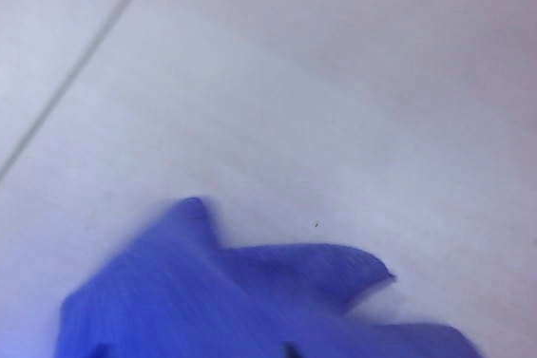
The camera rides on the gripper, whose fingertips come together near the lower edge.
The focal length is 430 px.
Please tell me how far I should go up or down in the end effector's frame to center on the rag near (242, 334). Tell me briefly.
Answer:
Shift 9.2 cm down.
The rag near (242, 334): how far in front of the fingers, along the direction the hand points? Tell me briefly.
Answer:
The rag near (242, 334): 7.7 cm.
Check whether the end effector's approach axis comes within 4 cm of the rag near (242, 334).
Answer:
no
